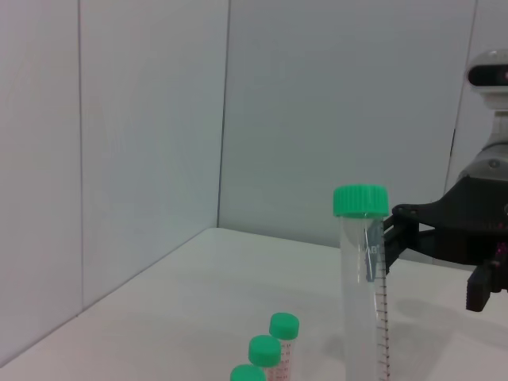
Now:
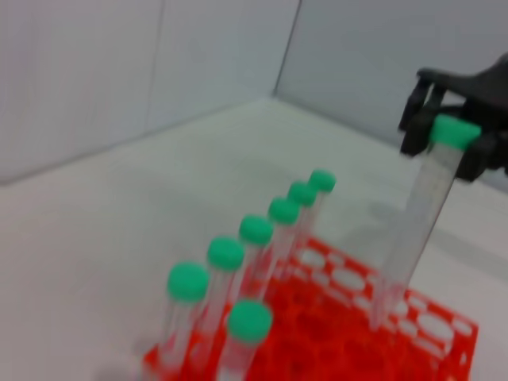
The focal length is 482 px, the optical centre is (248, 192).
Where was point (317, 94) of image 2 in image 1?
[260, 217]
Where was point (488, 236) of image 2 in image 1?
[473, 325]
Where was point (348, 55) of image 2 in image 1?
[278, 174]
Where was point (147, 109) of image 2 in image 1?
[80, 283]
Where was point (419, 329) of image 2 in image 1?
out of view
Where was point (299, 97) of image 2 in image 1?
[243, 223]
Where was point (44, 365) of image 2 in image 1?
out of view
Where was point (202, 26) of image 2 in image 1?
[125, 183]
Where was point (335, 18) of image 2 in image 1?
[257, 144]
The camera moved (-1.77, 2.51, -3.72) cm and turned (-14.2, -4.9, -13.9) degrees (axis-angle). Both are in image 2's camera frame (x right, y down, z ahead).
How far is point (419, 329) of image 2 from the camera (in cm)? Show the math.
Same point in image 1: out of view, so can't triangulate
Estimated depth ~ 35.3 cm
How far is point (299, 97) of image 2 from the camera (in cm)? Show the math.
Same point in image 1: (243, 223)
Lens distortion: small
Without the rotation = (243, 223) rotated by (14.2, 4.9, 13.9) degrees = (292, 106)
Disparity in y = 106 - 97 = 9 px, too small to triangulate
Estimated depth ~ 93.3 cm
